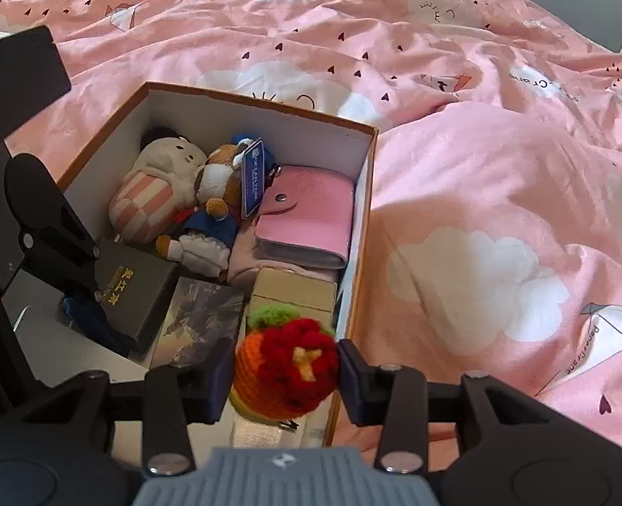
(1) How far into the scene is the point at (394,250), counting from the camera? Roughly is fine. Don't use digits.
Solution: thirty-four centimetres
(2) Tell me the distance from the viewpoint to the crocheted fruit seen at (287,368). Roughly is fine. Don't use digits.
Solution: thirteen centimetres
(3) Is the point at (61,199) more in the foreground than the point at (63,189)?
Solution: yes
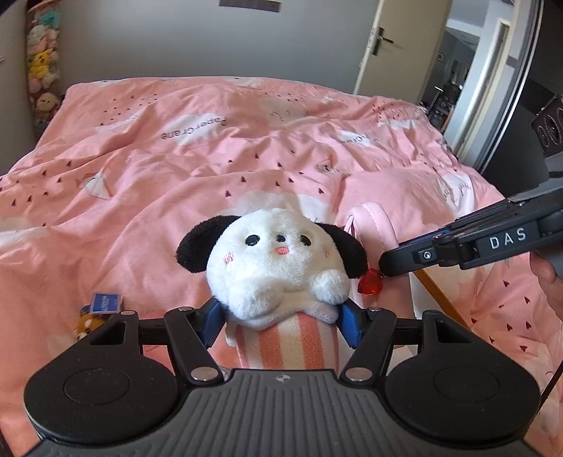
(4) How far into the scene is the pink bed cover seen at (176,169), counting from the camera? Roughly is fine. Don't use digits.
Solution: fifty-one centimetres
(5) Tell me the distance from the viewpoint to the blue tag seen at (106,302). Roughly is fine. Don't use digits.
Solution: twenty-six centimetres
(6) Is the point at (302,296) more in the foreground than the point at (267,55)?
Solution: yes
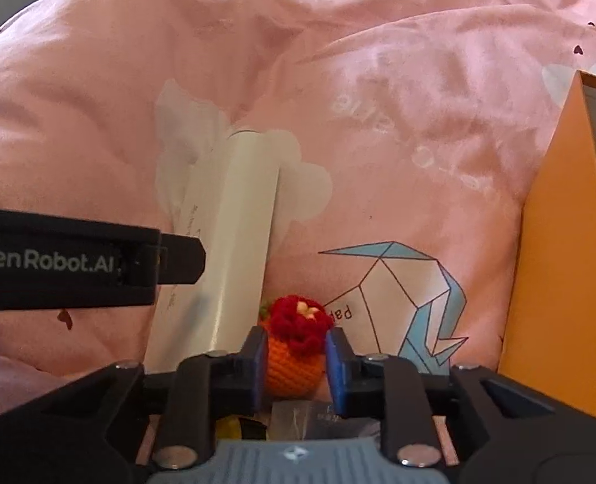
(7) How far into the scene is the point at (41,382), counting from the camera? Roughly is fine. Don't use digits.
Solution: fourteen centimetres
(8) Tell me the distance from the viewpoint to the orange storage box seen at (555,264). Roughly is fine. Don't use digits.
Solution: sixteen centimetres
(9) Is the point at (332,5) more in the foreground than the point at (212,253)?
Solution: no
